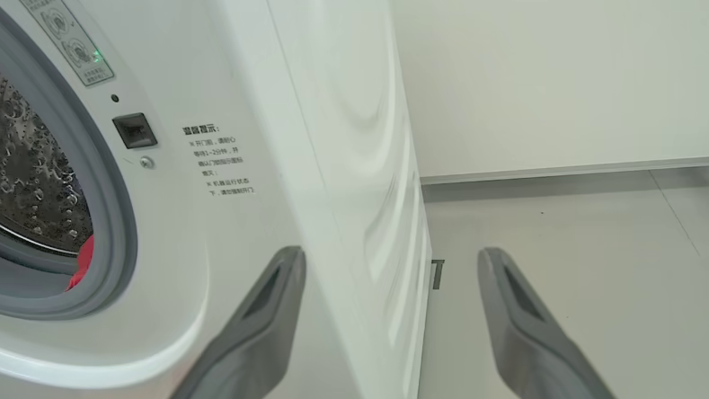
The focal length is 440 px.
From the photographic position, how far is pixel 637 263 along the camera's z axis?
0.741 metres

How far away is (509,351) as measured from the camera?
86 millimetres

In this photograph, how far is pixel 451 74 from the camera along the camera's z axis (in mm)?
855

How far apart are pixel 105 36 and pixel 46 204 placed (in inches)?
13.02

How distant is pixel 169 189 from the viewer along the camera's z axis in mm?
308

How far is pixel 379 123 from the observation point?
522mm

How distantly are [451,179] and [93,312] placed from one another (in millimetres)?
744

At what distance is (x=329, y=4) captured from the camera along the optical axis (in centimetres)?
37.8

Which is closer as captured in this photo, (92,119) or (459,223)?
(92,119)

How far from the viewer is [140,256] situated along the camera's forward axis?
353 mm

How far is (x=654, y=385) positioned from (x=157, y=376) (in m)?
0.609

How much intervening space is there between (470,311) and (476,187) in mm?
428

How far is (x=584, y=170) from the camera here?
0.900m

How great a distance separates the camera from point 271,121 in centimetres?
25.8

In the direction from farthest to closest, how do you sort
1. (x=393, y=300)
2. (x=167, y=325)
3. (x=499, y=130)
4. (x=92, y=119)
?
1. (x=499, y=130)
2. (x=393, y=300)
3. (x=167, y=325)
4. (x=92, y=119)

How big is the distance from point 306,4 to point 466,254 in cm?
64.3

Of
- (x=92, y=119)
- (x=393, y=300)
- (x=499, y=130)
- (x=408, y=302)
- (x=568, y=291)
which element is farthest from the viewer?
(x=499, y=130)

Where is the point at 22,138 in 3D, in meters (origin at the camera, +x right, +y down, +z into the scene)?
(-0.336, -0.061, 0.457)

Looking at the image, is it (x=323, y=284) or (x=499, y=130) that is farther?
(x=499, y=130)

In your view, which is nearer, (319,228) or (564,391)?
(564,391)

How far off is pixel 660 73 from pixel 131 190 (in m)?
0.865

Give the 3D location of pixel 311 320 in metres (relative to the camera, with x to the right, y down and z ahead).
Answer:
(-0.034, 0.090, 0.326)

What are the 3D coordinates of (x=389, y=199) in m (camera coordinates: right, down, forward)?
(0.040, -0.001, 0.531)
